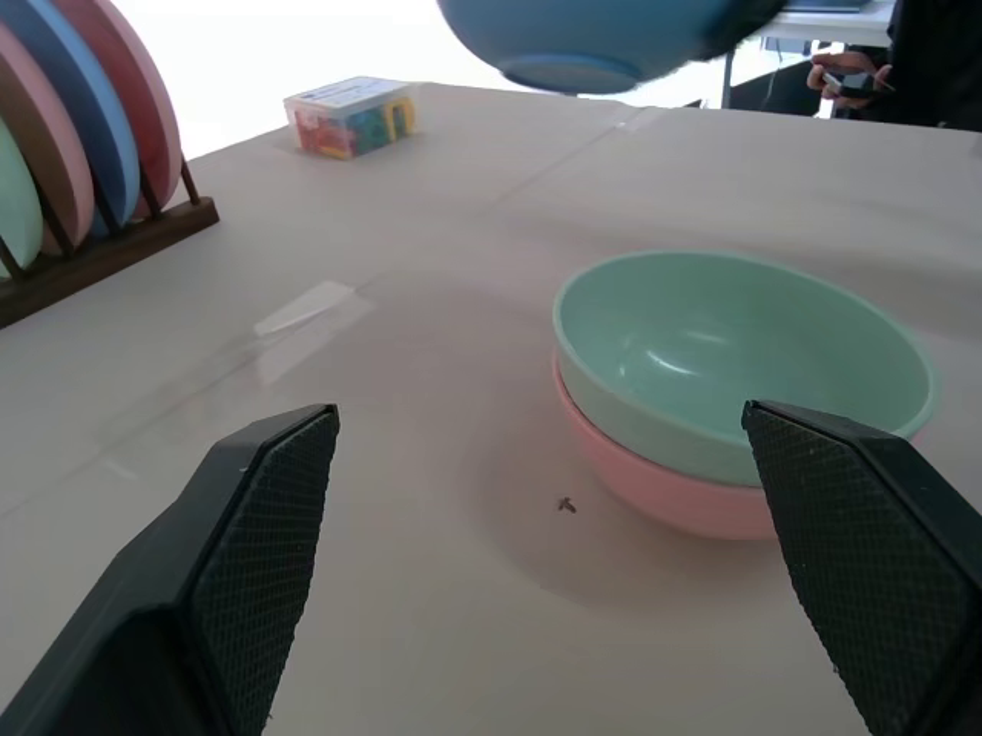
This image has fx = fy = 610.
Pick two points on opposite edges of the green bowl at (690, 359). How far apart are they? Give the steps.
Real span ≈ 12.6 cm
Opposite edges: (556, 328), (929, 416)
Span in pixels = √((929 - 556)² + (416 - 328)²) = 383 px
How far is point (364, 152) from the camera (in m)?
0.65
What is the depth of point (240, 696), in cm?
6.5
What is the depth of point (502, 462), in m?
0.27
